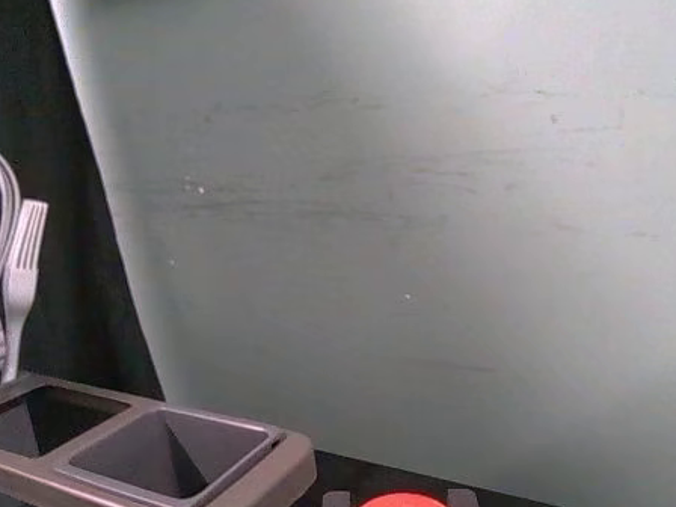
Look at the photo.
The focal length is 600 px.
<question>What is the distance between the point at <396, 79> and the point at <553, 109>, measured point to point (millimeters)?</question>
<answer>approximately 183 millimeters</answer>
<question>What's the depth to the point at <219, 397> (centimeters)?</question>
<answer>approximately 99.9 centimeters</answer>
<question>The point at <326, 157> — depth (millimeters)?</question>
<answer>approximately 774 millimeters</answer>
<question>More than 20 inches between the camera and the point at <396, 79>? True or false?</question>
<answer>true</answer>
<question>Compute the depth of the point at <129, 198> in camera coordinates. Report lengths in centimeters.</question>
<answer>approximately 98.3 centimeters</answer>
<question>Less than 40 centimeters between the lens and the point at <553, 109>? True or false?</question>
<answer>false</answer>
